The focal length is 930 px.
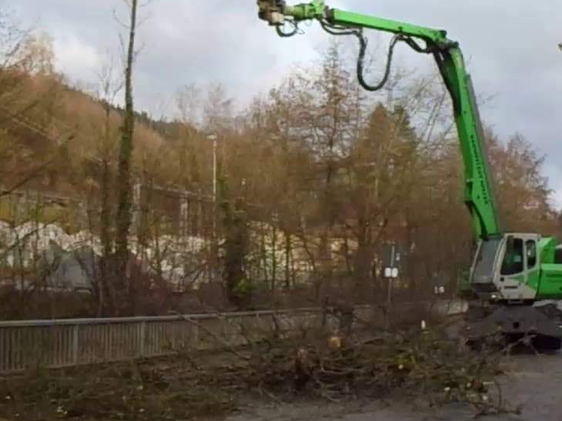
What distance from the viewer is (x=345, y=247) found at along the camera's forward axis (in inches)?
1644

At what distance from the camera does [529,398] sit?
15017 millimetres

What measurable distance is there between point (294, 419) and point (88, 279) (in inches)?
347

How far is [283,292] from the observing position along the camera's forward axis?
27.2 metres

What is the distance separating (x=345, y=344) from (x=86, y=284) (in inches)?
293

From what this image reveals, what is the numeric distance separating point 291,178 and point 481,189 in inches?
721

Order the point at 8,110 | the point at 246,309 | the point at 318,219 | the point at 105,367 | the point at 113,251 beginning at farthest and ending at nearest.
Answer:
the point at 318,219 > the point at 246,309 > the point at 113,251 > the point at 8,110 > the point at 105,367

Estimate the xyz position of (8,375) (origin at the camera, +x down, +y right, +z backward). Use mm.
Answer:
(2415, -3982, -13962)

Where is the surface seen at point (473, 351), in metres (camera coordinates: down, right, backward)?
(2.61, 3.56, -16.99)

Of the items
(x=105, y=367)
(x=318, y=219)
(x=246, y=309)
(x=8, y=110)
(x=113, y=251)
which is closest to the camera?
(x=105, y=367)

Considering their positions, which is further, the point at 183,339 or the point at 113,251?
the point at 113,251

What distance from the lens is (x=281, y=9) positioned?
19579 millimetres

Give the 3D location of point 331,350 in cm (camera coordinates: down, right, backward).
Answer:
(228, 82, -1512)

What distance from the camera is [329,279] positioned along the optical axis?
30.0 meters

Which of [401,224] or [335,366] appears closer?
[335,366]

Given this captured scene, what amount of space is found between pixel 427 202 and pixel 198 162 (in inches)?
508

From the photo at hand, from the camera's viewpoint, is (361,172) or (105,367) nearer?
(105,367)

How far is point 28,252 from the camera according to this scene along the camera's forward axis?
19.2m

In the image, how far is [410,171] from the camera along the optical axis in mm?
43767

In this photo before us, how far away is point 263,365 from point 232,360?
82 centimetres

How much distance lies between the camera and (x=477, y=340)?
18967 millimetres

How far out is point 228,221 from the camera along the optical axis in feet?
99.0

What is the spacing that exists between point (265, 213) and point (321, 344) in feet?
73.2
